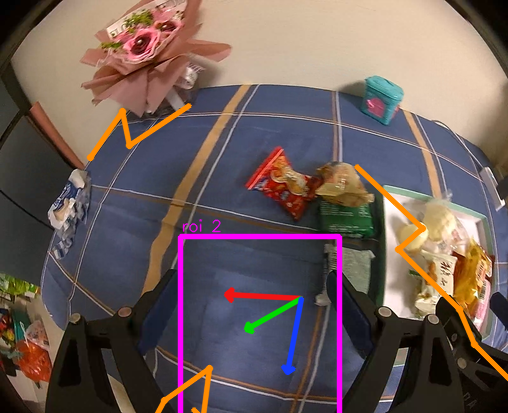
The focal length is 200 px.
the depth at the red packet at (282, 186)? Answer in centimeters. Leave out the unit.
23.9
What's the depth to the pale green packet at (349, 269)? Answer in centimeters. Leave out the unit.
18.7
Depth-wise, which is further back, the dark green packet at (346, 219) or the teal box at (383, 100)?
teal box
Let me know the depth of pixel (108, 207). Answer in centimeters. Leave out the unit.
30.7
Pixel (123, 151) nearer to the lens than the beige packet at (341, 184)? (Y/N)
N
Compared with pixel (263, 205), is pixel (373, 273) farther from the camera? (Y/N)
N
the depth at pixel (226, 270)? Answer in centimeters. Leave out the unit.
22.9
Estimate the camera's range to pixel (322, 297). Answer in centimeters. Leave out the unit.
18.6
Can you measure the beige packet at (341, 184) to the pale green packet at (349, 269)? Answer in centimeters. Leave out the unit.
9.2
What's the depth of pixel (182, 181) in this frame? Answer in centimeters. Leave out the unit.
30.2
